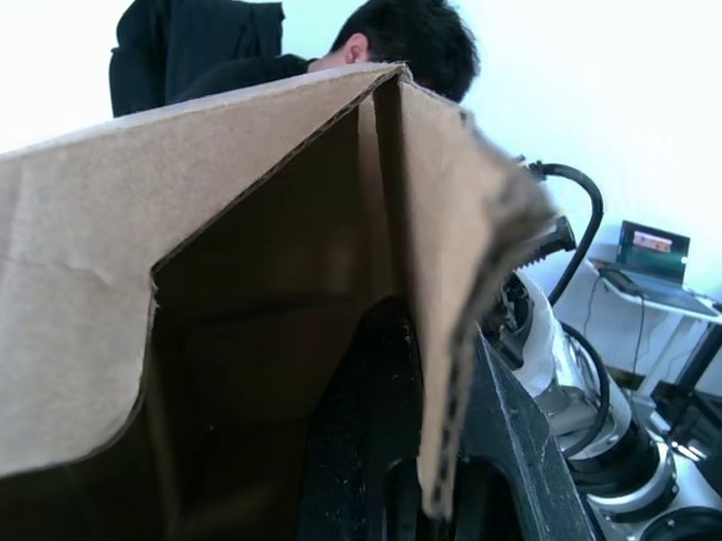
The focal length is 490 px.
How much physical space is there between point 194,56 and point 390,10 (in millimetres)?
376

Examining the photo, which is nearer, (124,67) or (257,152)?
(257,152)

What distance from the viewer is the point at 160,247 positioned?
58mm

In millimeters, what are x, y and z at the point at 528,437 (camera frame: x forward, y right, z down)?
(68, 23, 23)

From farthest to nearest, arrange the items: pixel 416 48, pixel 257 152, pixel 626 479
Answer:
pixel 416 48 > pixel 626 479 > pixel 257 152

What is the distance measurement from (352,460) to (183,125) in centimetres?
4.8

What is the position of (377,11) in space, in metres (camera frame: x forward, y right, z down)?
(0.853, 0.029, -0.459)

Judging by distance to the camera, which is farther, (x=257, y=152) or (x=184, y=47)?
(x=184, y=47)

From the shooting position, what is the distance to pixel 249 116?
0.200 ft

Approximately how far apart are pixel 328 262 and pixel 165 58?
0.979m

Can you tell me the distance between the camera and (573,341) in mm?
285

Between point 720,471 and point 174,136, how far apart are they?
0.409 metres

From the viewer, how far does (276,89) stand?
0.062 meters

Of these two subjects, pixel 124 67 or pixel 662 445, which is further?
pixel 124 67

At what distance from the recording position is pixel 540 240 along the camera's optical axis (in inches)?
2.46

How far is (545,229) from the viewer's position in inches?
2.37

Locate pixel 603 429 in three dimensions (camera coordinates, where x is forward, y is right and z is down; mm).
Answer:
(297, 150, 98)

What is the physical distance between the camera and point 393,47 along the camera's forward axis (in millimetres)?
845

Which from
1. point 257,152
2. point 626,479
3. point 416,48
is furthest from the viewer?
point 416,48

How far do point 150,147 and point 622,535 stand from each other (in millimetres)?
373

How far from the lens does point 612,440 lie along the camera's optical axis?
0.989 ft

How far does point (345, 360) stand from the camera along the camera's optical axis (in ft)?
0.247

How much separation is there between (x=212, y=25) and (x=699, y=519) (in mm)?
1013
